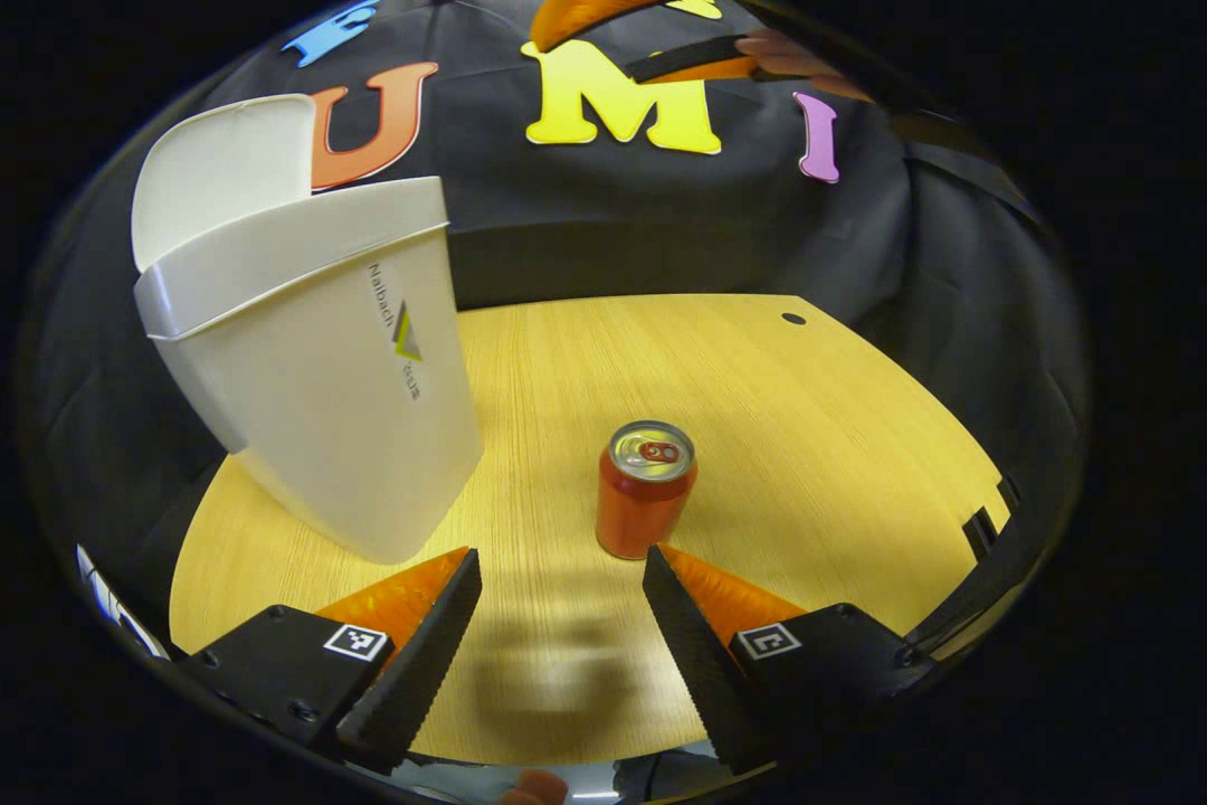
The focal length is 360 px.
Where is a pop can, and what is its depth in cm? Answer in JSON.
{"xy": [648, 456], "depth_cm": 18.7}
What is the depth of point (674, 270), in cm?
58.2
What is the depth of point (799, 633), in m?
0.06
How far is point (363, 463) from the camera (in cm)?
18.1
